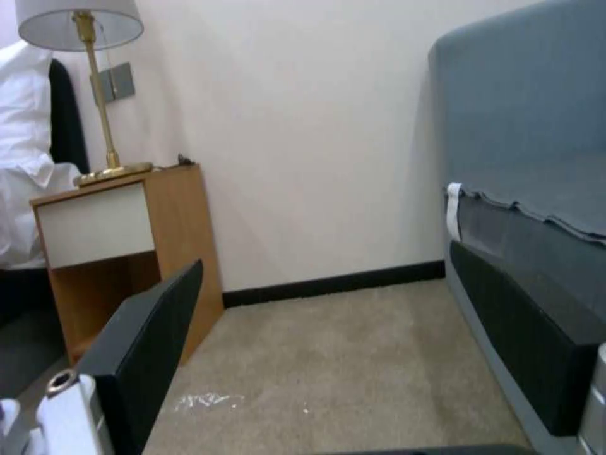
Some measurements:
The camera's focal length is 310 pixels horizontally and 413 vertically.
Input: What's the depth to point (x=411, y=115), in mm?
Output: ~1006 millimetres
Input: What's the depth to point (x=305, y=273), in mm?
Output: ~1151 millimetres
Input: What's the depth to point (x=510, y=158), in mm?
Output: ~799 millimetres
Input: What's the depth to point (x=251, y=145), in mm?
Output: ~1111 millimetres
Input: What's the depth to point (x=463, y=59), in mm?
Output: ~822 millimetres
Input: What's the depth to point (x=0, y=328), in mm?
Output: ~915 millimetres
